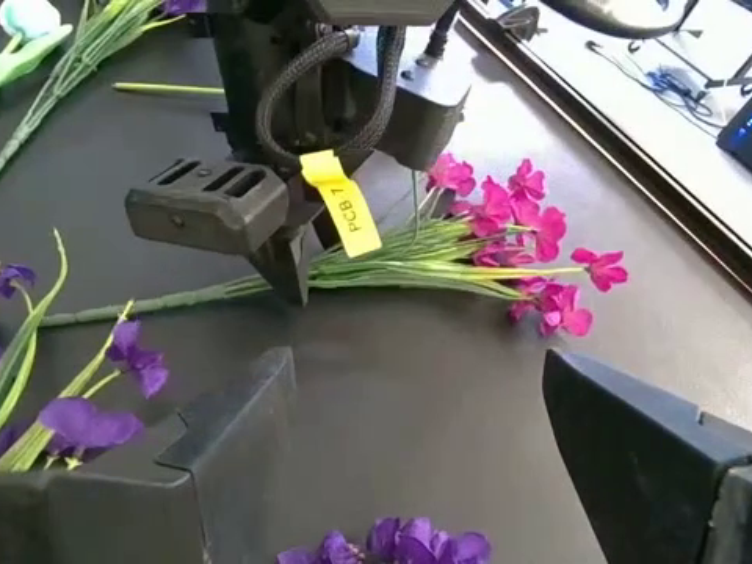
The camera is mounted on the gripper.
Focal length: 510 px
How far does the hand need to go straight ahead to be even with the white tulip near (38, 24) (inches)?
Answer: 12.3 in
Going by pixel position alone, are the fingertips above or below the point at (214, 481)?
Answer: above
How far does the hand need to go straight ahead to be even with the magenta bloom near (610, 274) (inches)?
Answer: 7.4 in
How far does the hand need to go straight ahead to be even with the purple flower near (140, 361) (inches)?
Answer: 3.4 in
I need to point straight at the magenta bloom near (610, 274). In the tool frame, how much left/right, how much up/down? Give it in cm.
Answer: right by 12.3 cm, then down by 4.5 cm
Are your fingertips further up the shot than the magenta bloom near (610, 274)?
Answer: no
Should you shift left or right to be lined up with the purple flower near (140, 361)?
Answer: left
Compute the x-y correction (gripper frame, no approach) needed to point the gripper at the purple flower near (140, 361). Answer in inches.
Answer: left by 4.3 in, then down by 1.8 in
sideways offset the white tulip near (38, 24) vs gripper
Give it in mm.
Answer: left by 262 mm
